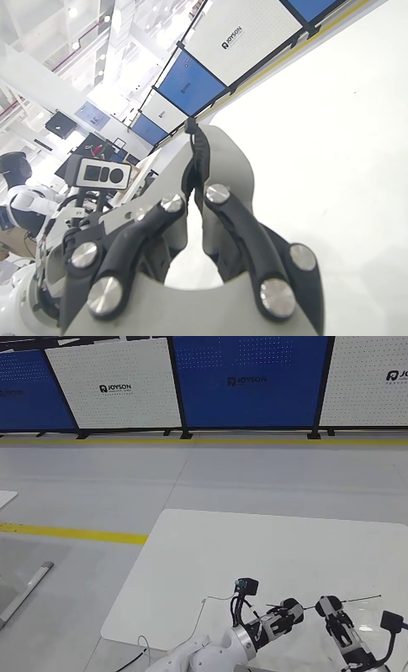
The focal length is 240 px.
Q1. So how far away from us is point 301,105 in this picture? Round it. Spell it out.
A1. thirty-eight centimetres

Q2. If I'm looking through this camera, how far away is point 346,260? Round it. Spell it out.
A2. nineteen centimetres

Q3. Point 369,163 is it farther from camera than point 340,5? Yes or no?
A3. no

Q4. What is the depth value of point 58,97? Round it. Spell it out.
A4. five hundred seventeen centimetres

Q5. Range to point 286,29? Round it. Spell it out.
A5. two hundred twenty-three centimetres

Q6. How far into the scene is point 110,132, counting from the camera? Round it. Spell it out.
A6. five hundred sixty-one centimetres

